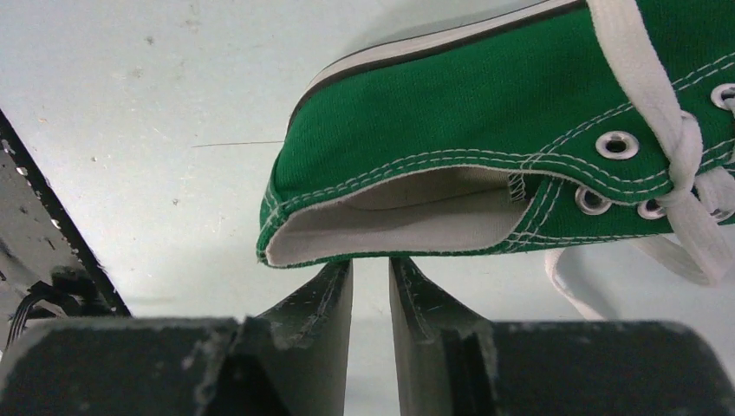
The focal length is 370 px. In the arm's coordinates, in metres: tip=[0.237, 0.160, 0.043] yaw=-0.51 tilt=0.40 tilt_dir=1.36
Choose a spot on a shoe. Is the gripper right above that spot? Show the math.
Shoe: at (522, 132)
Where the gripper would land: (379, 205)
Offset right in the picture ≈ 0.046 m
Offset up in the picture ≈ 0.055 m
Picture right, in the arm's axes = (cos(yaw), sin(yaw)) = (cos(-0.51), sin(-0.51)) = (0.873, -0.488)
Picture up, in the arm's axes = (-sin(yaw), cos(yaw)) = (0.488, 0.873)
Move = offset right × picture right + offset up × picture up = 0.046 × (0.873, -0.488) + 0.055 × (0.488, 0.873) = (0.067, 0.026) m
New position = tip + move = (0.237, 0.160) + (0.067, 0.026) = (0.304, 0.186) m
Distance to move = √(0.067² + 0.026²) = 0.072 m
Lined up (within 0.02 m)? 0.072 ≥ 0.02, so no
